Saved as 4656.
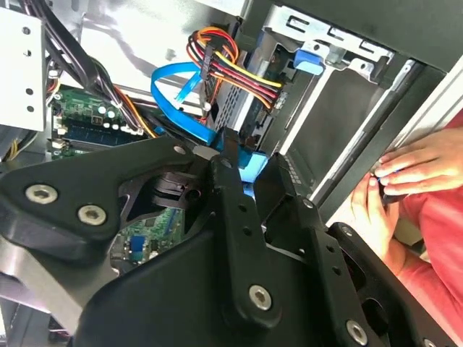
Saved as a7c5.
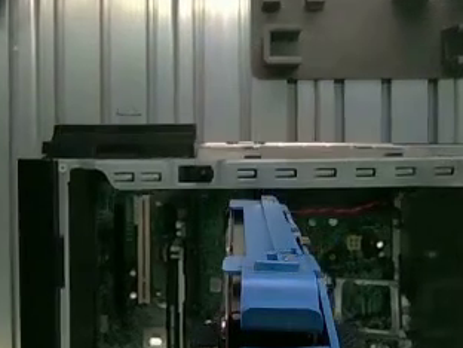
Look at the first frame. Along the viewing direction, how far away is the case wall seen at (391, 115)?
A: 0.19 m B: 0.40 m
A
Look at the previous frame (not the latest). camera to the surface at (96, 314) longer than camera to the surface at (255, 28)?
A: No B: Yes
A
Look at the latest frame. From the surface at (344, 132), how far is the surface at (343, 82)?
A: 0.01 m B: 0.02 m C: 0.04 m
C
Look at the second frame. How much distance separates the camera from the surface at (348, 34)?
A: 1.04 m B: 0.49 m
B
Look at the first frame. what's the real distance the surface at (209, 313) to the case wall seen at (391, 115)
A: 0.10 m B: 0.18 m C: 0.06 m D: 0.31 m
B
